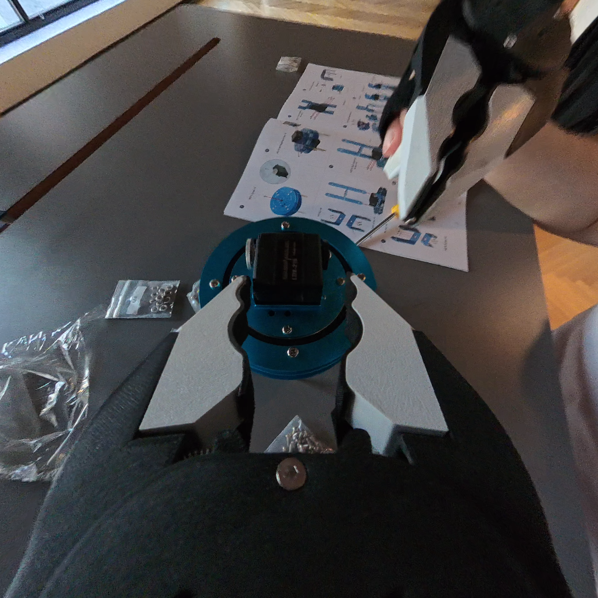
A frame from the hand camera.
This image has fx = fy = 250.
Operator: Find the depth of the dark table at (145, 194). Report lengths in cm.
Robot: Roughly 31.2 cm
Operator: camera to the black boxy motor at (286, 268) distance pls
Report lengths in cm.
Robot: Roughly 14.6 cm
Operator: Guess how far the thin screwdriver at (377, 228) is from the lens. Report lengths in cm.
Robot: Roughly 28.9 cm
